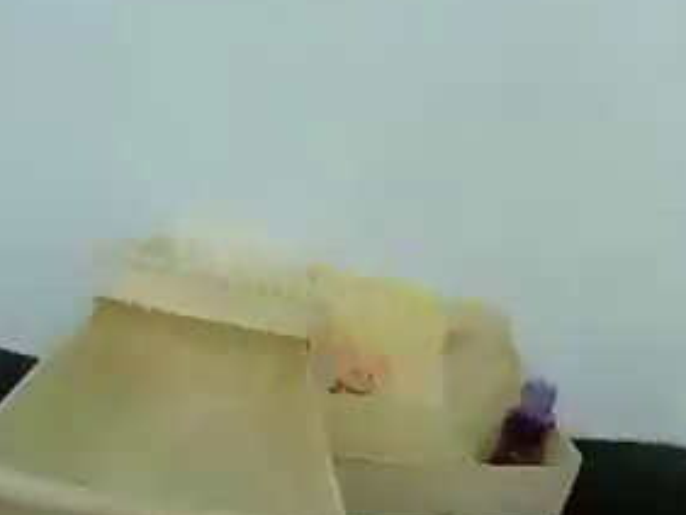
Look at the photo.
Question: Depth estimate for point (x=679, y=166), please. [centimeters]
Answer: 56.2 centimeters

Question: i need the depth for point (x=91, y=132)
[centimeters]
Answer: 45.6 centimeters

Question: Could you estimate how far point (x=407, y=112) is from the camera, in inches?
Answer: 19.8 inches

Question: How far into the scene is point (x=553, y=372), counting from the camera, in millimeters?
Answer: 561 millimeters

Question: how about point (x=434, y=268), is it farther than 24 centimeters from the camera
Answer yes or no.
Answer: Yes

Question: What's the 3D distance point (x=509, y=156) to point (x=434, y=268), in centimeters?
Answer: 14.7 centimeters

